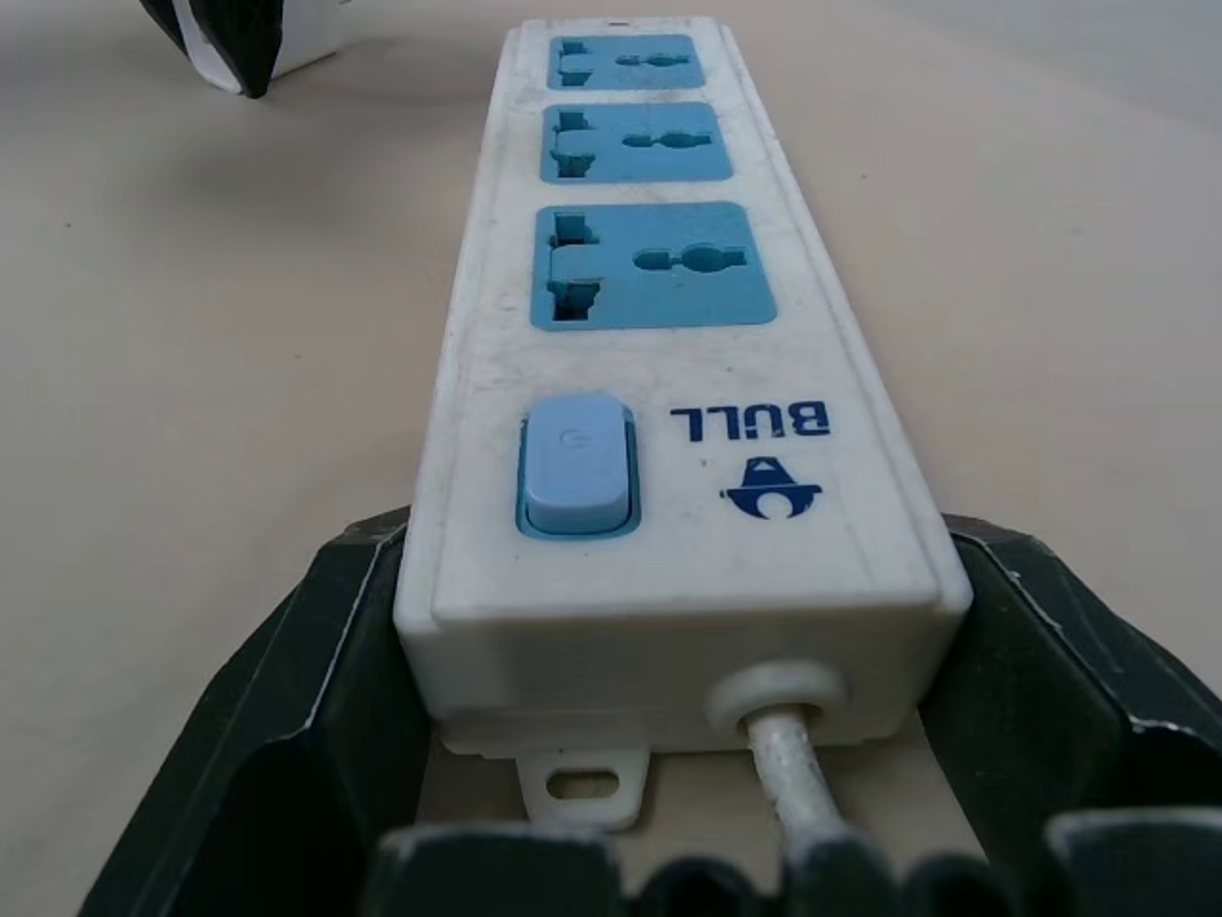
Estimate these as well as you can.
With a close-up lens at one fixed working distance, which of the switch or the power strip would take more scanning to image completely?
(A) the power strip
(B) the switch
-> (A)
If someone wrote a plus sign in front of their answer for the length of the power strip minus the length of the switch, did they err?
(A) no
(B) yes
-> (A)
